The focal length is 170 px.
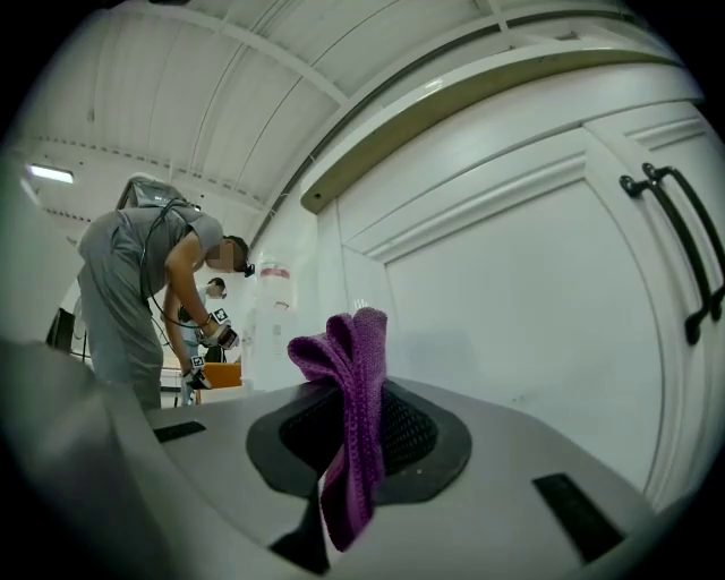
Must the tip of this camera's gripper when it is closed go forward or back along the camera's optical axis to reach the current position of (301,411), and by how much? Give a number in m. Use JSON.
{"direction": "back", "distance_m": 0.046}

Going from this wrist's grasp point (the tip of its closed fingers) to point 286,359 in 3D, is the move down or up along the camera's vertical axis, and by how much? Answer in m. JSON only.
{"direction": "down", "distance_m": 0.328}

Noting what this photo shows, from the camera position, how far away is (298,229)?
156.5 cm

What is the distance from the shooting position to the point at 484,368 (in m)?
0.09

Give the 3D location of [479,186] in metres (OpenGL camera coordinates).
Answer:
(0.092, 0.083, -0.109)

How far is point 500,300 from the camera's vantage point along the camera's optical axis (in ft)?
0.31

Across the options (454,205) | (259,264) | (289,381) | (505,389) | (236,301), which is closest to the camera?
(505,389)

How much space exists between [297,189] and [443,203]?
2.31 m

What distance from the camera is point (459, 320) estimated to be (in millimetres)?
110

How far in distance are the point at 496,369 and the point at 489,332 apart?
0.081 ft

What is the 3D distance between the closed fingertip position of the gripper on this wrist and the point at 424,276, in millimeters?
89

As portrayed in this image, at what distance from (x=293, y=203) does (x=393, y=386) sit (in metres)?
2.25

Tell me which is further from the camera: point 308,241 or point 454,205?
point 308,241

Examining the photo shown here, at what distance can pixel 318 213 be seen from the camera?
255 mm

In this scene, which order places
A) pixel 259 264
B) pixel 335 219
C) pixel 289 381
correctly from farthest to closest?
pixel 259 264 → pixel 289 381 → pixel 335 219

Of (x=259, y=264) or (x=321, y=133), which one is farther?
(x=321, y=133)

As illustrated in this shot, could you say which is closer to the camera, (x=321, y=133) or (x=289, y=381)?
(x=289, y=381)

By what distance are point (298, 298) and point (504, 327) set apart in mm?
1176

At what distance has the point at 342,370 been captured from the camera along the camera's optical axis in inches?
3.33

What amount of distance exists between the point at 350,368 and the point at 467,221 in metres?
0.13

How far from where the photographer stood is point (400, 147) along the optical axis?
0.558 feet

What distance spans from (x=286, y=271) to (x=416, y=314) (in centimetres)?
112.0

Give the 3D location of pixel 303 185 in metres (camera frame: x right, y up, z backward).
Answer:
(-0.093, 0.162, -0.232)

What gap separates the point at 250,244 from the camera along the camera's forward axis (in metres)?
2.83

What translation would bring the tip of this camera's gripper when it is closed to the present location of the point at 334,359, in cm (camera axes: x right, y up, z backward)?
(-0.8, 1.6, 2.1)

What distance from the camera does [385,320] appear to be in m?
0.10

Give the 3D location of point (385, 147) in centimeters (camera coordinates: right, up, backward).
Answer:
(2.6, 17.2, -17.1)
